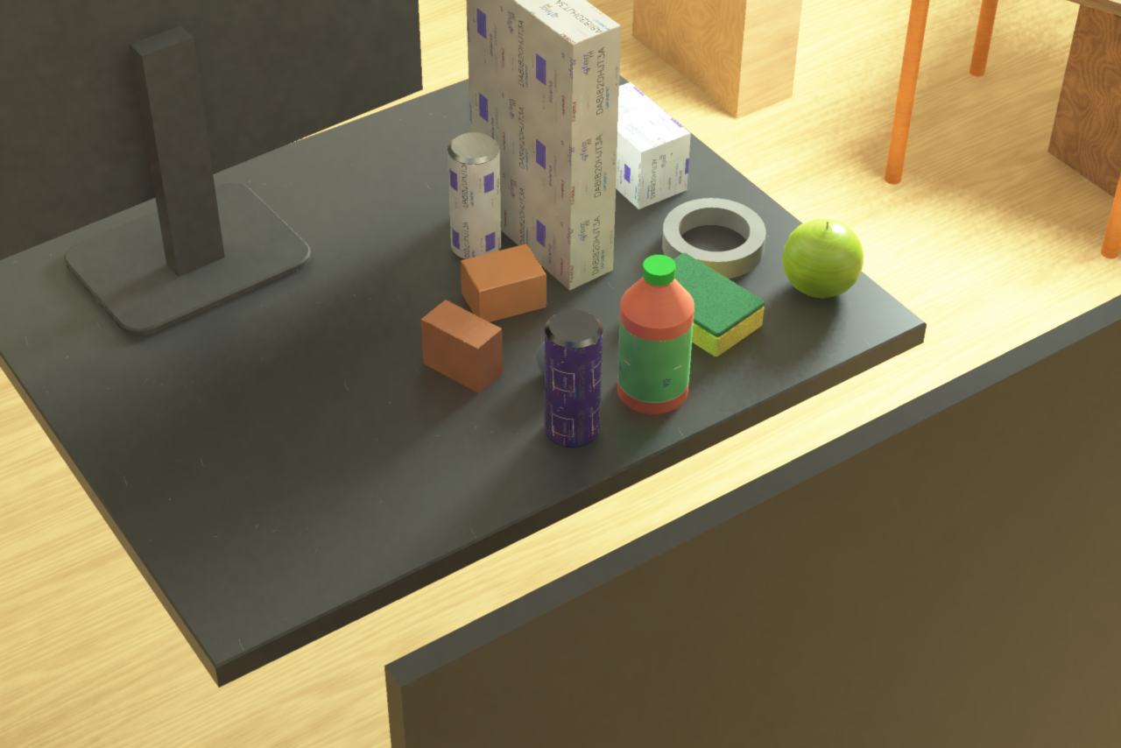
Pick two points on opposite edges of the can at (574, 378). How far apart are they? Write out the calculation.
Physical span: about 5.2 cm
Edge pixels: (545, 378), (601, 378)
Span in the image = 601 - 545 = 56 px
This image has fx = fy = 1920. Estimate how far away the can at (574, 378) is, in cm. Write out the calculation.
Depth = focal length * physical span / span in the image = 1920 * 5.2 / 56 = 178.3 cm
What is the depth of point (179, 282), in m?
1.984
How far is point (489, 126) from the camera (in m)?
1.992
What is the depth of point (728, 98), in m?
3.374
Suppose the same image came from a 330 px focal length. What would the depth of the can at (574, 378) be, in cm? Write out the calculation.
Depth = focal length * physical span / span in the image = 330 * 5.2 / 56 = 30.6 cm
